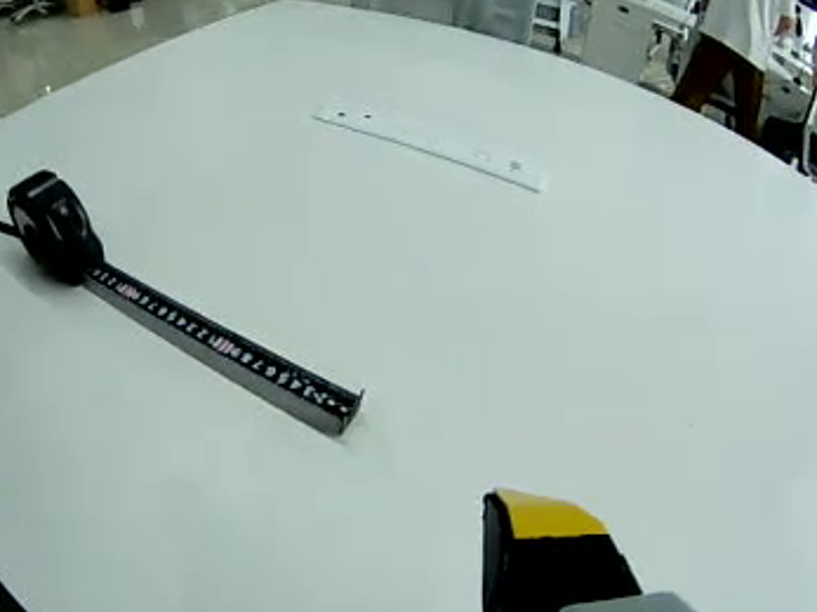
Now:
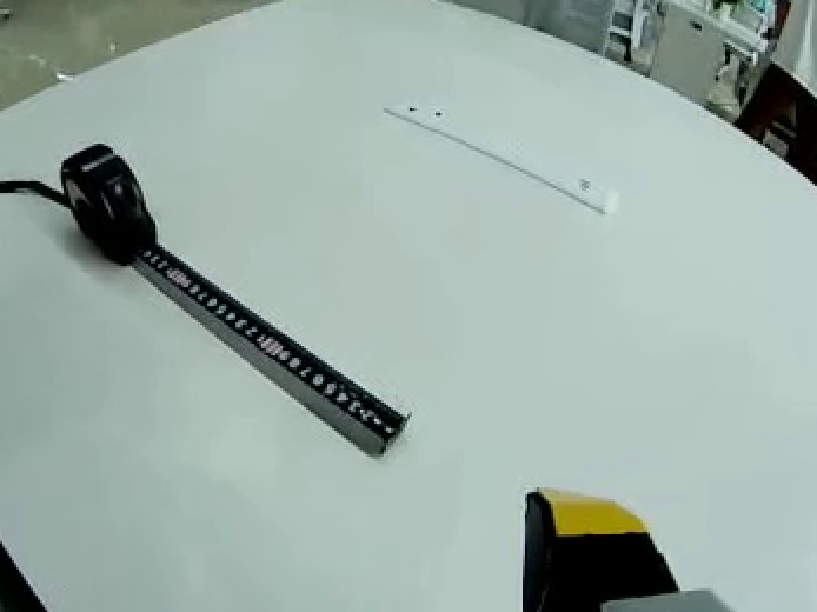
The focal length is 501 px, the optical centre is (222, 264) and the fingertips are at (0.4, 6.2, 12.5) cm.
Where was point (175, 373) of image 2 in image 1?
[135, 382]
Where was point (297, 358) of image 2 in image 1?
[249, 354]
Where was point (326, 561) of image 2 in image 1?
[301, 543]
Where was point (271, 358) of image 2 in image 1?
[225, 357]
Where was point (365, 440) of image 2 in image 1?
[323, 422]
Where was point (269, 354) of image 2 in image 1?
[222, 352]
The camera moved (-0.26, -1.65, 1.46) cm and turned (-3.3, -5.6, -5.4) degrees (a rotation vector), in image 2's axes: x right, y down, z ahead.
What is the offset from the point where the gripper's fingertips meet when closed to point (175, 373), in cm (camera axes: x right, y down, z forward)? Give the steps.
In image 1: (135, 382)
Lens distortion: small
Corrected for the turn = (135, 382) rotated by (3.3, 5.6, 5.4) degrees = (176, 344)
Parallax in y = 344 - 373 = -29 px
Pixels from centre = 344 - 264 = 80 px
Depth = (focal length · move down - pixels from centre · move ahead) / parallax = (501 · (-1.65) - 80 · 1.46) / (-29) = (-826.65 - 116.8) / (-29) = -943.45 / (-29) = 32.5 cm
Right of the camera ≈ -3.2 cm
Down from the camera ≈ 7.2 cm
Offset = (right, down, depth) - fingertips = (-3.2, 7.2, 32.5) - (0.4, 6.2, 12.5) = (-3.6, 1.0, 20.0) cm
Between the fingers? no
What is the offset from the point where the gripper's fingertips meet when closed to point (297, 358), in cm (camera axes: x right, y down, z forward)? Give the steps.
In image 1: (249, 354)
Lens distortion: small
Corrected for the turn = (249, 354) rotated by (3.3, 5.6, 5.4) degrees = (291, 330)
Parallax in y = 330 - 358 = -28 px
Pixels from centre = 330 - 264 = 66 px
Depth = (focal length · move down - pixels from centre · move ahead) / parallax = (501 · (-1.65) - 66 · 1.46) / (-28) = (-826.65 - 96.36) / (-28) = -923.01 / (-28) = 33.0 cm
Right of the camera ≈ 5.0 cm
Down from the camera ≈ 6.4 cm
Offset = (right, down, depth) - fingertips = (5.0, 6.4, 33.0) - (0.4, 6.2, 12.5) = (4.6, 0.2, 20.5) cm
Between the fingers? no
